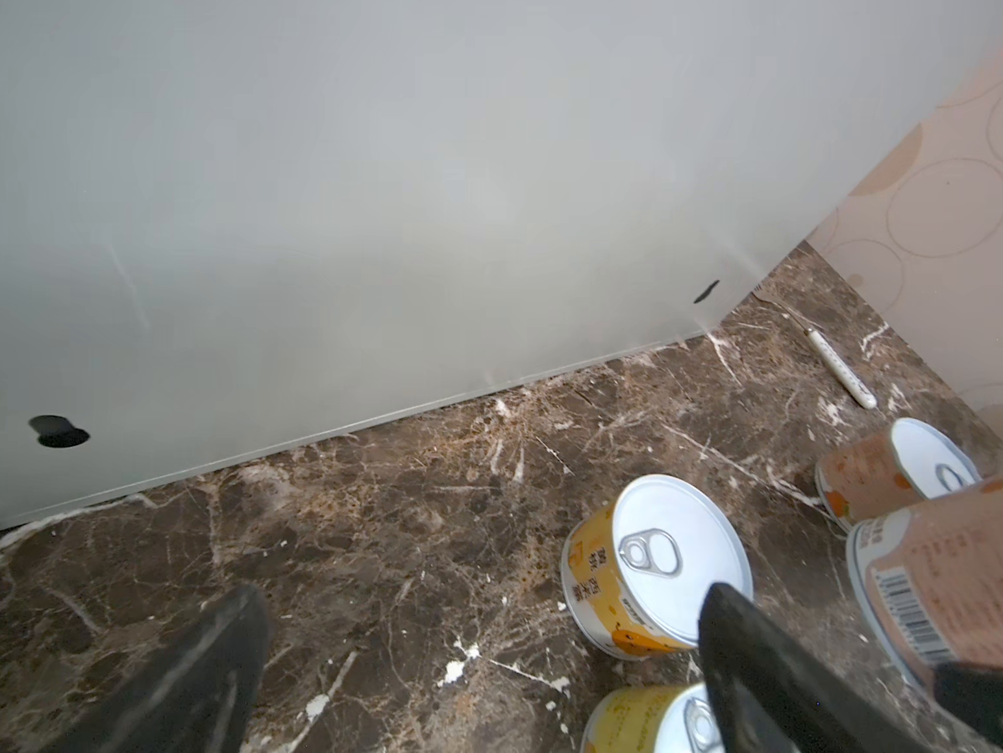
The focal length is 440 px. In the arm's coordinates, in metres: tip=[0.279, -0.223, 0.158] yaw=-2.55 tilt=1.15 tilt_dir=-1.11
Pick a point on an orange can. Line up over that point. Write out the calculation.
Orange can: at (907, 464)
Going straight down, the gripper lands at: (388, 676)
Error right in the picture ≈ 0.325 m
Error up in the picture ≈ 0.108 m
Picture right, in the arm's axes = (cos(yaw), sin(yaw)) = (cos(-2.55), sin(-2.55)) = (-0.830, -0.558)
Picture up, in the arm's axes = (-sin(yaw), cos(yaw)) = (0.558, -0.830)
Move = error right * picture right + error up * picture up = 0.325 * (-0.830, -0.558) + 0.108 * (0.558, -0.830) = (-0.209, -0.271) m
New position = tip + move = (0.279, -0.223) + (-0.209, -0.271) = (0.070, -0.494) m
Length of the move = sqrt((-0.209)^2 + (-0.271)^2) = 0.342 m
Lined up to begin with (within 0.02 m)? 0.342 >= 0.02, so no
